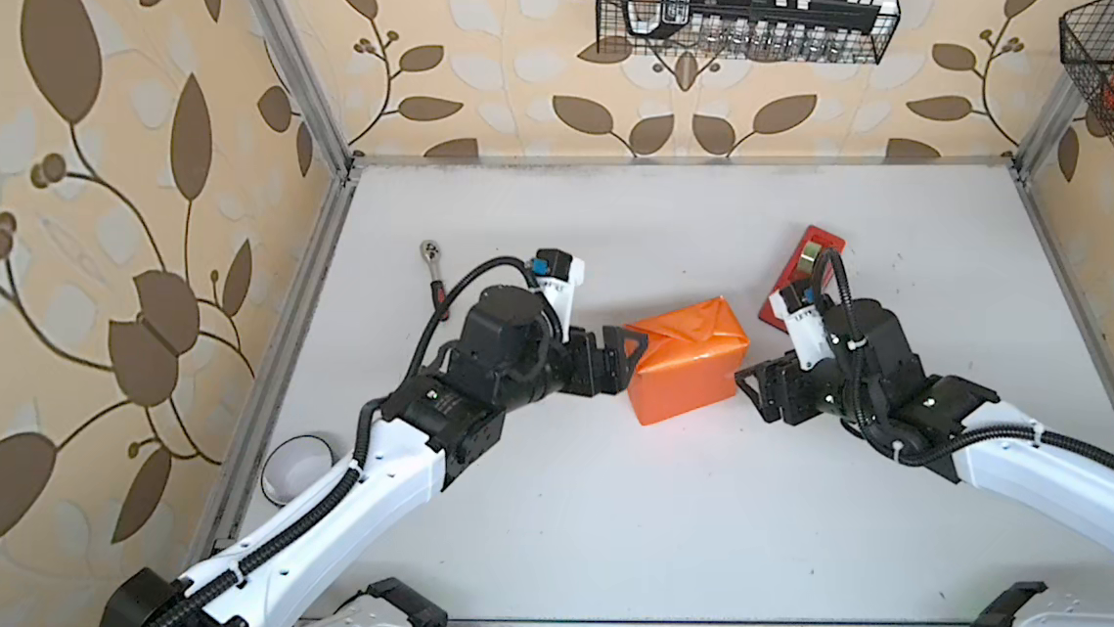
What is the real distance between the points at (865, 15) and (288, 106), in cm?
86.5
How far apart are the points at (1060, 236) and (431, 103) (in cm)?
105.5
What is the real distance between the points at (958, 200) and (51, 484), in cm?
122.5
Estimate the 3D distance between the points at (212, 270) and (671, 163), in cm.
71.2
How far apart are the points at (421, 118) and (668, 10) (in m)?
0.529
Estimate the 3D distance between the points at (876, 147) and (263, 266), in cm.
98.2
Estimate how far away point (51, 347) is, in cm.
67.1
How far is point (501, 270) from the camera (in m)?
0.752
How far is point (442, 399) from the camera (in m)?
0.597
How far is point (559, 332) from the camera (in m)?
0.695
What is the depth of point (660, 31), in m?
0.891
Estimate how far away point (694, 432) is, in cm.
93.4
